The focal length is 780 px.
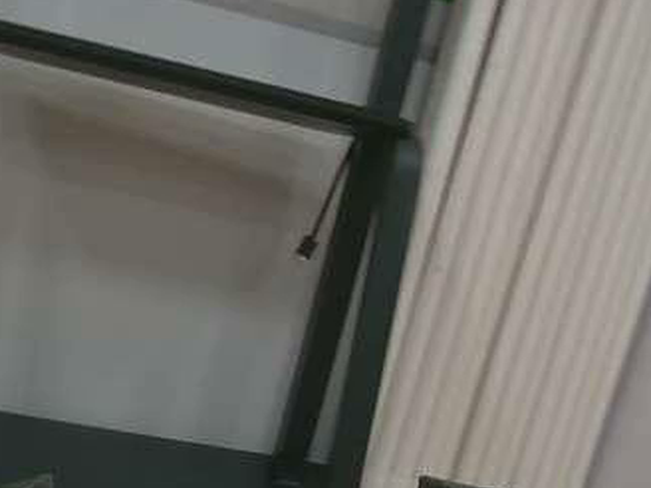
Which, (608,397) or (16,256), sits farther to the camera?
(608,397)

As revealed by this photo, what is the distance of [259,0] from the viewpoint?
104.8 cm

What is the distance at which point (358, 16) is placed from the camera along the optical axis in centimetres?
109.4

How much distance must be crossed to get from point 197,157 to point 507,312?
0.467m

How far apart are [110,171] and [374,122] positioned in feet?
1.286

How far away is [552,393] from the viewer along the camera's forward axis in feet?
3.678

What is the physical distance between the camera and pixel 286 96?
0.787 m

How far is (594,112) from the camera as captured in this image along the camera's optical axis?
41.99 inches

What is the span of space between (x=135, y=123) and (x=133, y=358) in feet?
1.087

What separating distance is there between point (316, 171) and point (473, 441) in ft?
1.432

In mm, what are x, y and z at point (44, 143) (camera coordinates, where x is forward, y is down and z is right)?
(996, -135, -371)

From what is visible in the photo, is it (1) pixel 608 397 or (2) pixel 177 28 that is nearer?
(2) pixel 177 28

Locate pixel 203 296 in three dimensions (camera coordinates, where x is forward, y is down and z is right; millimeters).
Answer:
(1101, 75, -176)

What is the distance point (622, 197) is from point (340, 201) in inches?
14.74

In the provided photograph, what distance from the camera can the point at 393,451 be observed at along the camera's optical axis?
3.484 feet

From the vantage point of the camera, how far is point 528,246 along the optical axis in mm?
1073

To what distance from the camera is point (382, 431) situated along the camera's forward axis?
3.454ft

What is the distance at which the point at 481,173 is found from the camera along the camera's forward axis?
1.037 metres

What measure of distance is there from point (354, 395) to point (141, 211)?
0.407m

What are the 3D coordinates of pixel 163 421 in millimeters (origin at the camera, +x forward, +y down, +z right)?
(1115, 264, -239)
